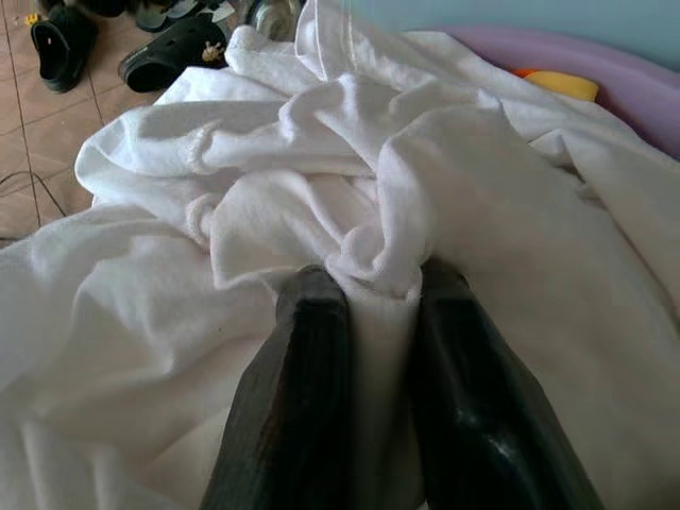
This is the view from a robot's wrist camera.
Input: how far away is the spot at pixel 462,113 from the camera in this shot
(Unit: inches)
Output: Approximately 3.6 in.
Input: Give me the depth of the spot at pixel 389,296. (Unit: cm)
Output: It's about 7.2 cm away.
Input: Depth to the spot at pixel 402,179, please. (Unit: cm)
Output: It's roughly 7.8 cm from the lens.
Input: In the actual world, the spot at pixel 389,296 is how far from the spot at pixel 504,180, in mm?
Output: Looks like 40 mm.
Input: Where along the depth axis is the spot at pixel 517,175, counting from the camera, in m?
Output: Approximately 0.094 m.
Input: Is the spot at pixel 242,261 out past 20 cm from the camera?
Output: no
